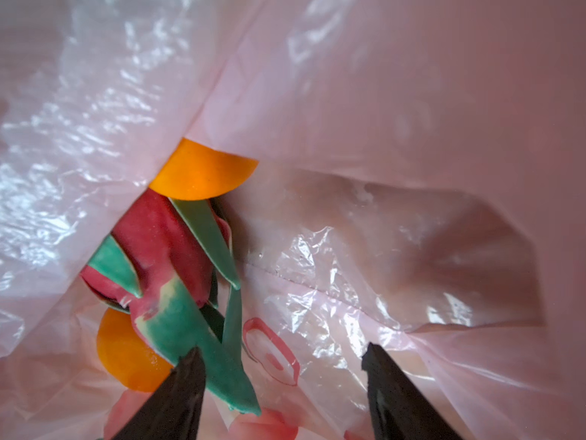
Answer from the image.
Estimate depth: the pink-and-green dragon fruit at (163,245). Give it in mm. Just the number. 121
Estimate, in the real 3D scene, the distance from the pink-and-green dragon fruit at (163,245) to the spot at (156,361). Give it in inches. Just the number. 3
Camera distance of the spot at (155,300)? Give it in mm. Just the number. 119
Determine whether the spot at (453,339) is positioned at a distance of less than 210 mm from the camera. Yes.
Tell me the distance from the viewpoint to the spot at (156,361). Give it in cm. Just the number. 14
